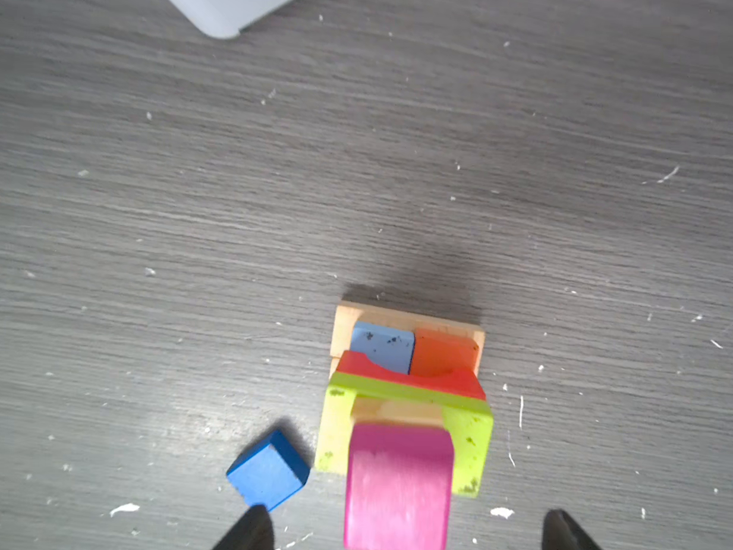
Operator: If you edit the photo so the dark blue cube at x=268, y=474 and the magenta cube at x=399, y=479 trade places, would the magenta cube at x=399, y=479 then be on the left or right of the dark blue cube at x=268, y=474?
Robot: left
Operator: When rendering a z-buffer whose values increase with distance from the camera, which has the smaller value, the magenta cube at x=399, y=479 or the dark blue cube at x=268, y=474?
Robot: the magenta cube
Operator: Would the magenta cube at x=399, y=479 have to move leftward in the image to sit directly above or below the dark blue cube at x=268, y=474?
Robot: yes
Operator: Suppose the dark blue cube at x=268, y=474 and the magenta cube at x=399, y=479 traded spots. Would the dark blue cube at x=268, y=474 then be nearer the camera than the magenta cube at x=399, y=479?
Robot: yes
